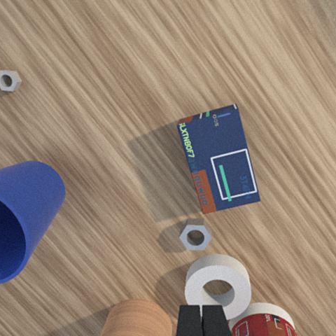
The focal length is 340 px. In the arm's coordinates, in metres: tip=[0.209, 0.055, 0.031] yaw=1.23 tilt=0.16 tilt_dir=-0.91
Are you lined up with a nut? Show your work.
Nut: at (193, 241)
Spot straight below the gripper: (205, 208)
Offset right in the picture ≈ -0.011 m
Offset up in the picture ≈ -0.044 m
Picture right, in the arm's axes = (cos(yaw), sin(yaw)) = (cos(1.23), sin(1.23)) = (0.334, 0.942)
Picture up, in the arm's axes = (-sin(yaw), cos(yaw)) = (-0.942, 0.334)
Move = offset right * picture right + offset up * picture up = -0.011 * (0.334, 0.942) + (-0.044) * (-0.942, 0.334) = (0.038, -0.025) m
Target = tip + move = (0.209, 0.055) + (0.038, -0.025) = (0.247, 0.030) m
Distance to move = sqrt(0.038^2 + (-0.025)^2) = 0.045 m
Lined up (within 0.02 m)? 0.045 >= 0.02, so no
